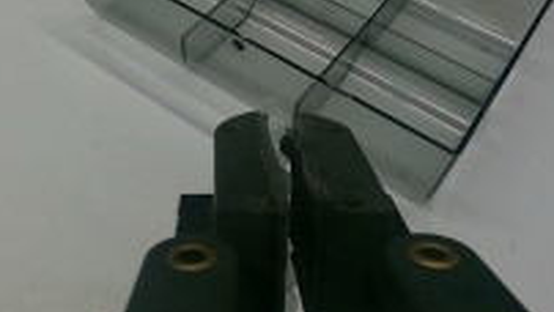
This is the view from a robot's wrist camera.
### Which of the two, the surface at column 264, row 31 or the surface at column 300, row 105, is further from the camera? Reply in plain English.
In terms of distance to the camera, between the surface at column 264, row 31 and the surface at column 300, row 105 the larger belongs to the surface at column 264, row 31.

### Is it the case that the surface at column 538, row 225 lies farther from the camera than the surface at column 547, row 26? Write 1 for yes and 0 for no.
0

### Report the point-to-point distance between the surface at column 538, row 225 and the surface at column 201, row 86. [m] Reply in plain English.
Taking depth into account, the surface at column 538, row 225 and the surface at column 201, row 86 are 0.153 m apart.

### The surface at column 327, row 261 or the surface at column 201, row 86: which one is farther away from the camera? Reply in plain English.
In terms of distance to the camera, between the surface at column 327, row 261 and the surface at column 201, row 86 the larger belongs to the surface at column 201, row 86.

### For this image, determine the depth of the surface at column 286, row 34. [m] Reply in plain English.
The z-distance from the camera to the surface at column 286, row 34 is 0.288 m.

